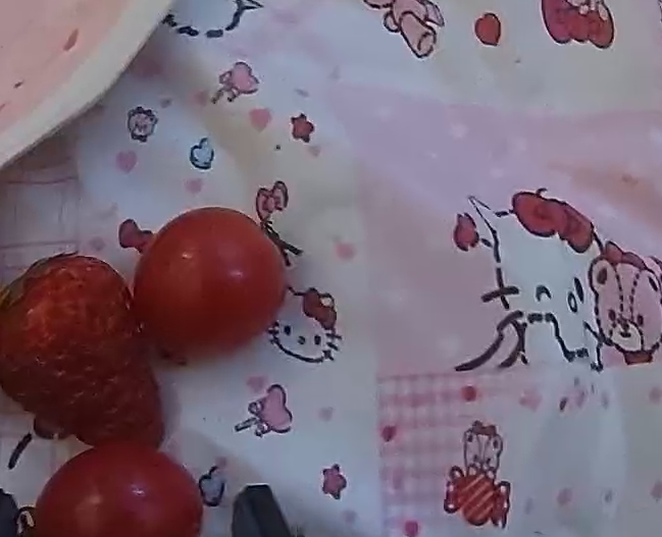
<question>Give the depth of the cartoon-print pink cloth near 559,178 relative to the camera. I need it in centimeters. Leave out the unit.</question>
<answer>17</answer>
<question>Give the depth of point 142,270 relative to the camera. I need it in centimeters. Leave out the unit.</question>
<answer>13</answer>
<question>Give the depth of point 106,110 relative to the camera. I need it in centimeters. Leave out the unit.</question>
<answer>15</answer>
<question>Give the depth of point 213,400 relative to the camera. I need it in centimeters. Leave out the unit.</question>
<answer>14</answer>
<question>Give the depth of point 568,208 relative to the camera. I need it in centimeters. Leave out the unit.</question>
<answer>16</answer>
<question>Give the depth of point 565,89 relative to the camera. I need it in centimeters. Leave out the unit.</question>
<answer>18</answer>
